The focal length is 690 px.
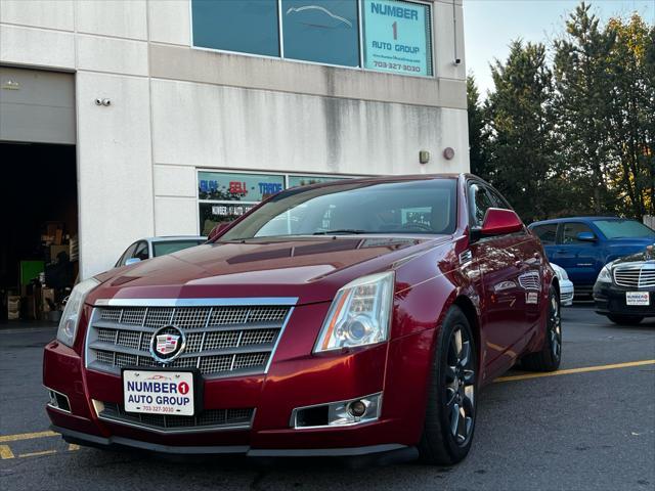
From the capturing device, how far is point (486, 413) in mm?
4359

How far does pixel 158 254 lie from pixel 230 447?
7075 millimetres

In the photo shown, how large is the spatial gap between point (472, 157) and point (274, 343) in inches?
1347

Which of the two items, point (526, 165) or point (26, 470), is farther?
point (526, 165)

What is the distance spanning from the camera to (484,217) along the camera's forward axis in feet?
13.7

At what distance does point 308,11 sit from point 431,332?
1273 centimetres

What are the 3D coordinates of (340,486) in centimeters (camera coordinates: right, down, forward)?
(6, 105, 300)

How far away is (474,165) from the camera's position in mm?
35688

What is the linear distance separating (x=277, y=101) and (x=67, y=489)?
1152cm

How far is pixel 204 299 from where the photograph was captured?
2.82 metres

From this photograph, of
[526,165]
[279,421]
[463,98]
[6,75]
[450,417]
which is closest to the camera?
[279,421]

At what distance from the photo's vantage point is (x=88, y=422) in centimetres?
295

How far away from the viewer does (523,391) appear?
5008 millimetres

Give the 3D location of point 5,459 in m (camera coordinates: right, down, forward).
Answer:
(-1.65, 1.10, 3.54)

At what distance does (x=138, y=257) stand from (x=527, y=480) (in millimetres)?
7566

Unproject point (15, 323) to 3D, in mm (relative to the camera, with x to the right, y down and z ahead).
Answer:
(-6007, 1509, 13328)

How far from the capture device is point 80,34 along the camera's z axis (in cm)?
1198

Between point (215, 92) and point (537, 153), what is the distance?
24.3 meters

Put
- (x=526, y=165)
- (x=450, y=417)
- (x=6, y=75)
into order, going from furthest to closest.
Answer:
(x=526, y=165) > (x=6, y=75) > (x=450, y=417)

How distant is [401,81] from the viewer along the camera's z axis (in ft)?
50.8

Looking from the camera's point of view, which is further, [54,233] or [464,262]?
[54,233]

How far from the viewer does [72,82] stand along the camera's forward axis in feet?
39.6
